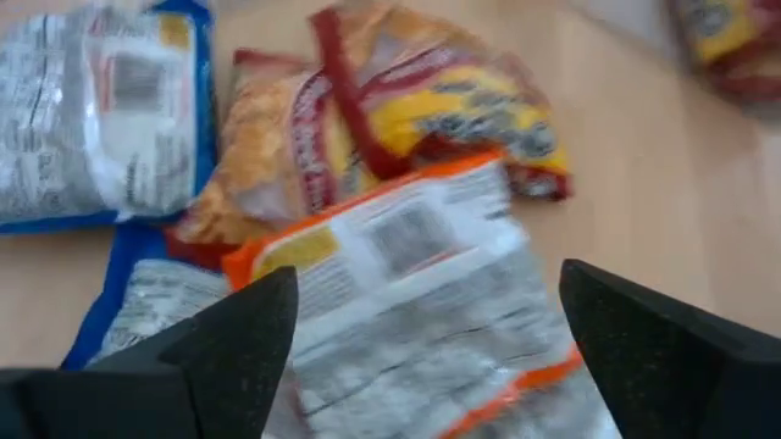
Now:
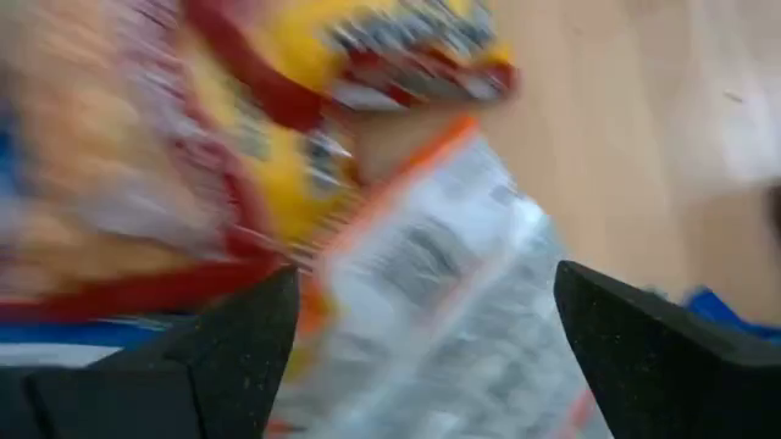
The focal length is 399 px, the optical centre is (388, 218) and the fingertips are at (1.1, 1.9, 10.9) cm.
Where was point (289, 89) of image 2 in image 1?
[381, 154]
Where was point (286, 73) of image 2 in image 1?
[385, 144]
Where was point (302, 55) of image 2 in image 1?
[399, 135]
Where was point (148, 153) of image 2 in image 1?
[285, 172]
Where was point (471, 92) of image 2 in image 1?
[528, 187]
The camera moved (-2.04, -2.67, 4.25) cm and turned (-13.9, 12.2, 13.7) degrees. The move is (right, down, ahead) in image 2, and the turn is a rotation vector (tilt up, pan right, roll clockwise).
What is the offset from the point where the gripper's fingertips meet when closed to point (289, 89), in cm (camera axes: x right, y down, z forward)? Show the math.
Match in image 1: (381, 154)
Lens distortion: small
Corrected for the turn = (381, 154) rotated by (13.9, -12.2, -13.7) degrees = (262, 60)
Shift in y = 60 - 89 = -29 px
Pixels from centre = 60 - 218 = -158 px
Depth = (focal length * move down - pixels from centre * move ahead) / shift = (399 * (-2.67) - (-158) * 4.25) / (-29) = (-1065.33 - (-671.5)) / (-29) = -393.83 / (-29) = 13.6 cm
Right of the camera = (x - centre x) * depth / focal length = (289 - 388) * 13.6 / 399 = -3.4 cm
Down from the camera = (y - centre y) * depth / focal length = (89 - 218) * 13.6 / 399 = -4.4 cm
Offset = (right, down, depth) - fingertips = (-3.4, -4.4, 13.6) - (1.1, 1.9, 10.9) = (-4.5, -6.3, 2.7) cm
Between the fingers? no
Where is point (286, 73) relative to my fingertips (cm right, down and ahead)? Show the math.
Match in image 1: (385, 144)
Lens distortion: small
Corrected for the turn = (385, 144) rotated by (13.9, -12.2, -13.7) degrees = (263, 48)
Shift in y = 48 - 73 = -25 px
Pixels from centre = 48 - 218 = -170 px
Depth = (focal length * move down - pixels from centre * move ahead) / shift = (399 * (-2.67) - (-170) * 4.25) / (-25) = (-1065.33 - (-722.5)) / (-25) = -342.83 / (-25) = 13.7 cm
Right of the camera = (x - centre x) * depth / focal length = (286 - 388) * 13.7 / 399 = -3.5 cm
Down from the camera = (y - centre y) * depth / focal length = (73 - 218) * 13.7 / 399 = -5.0 cm
Offset = (right, down, depth) - fingertips = (-3.5, -5.0, 13.7) - (1.1, 1.9, 10.9) = (-4.6, -6.9, 2.8) cm
Between the fingers? no
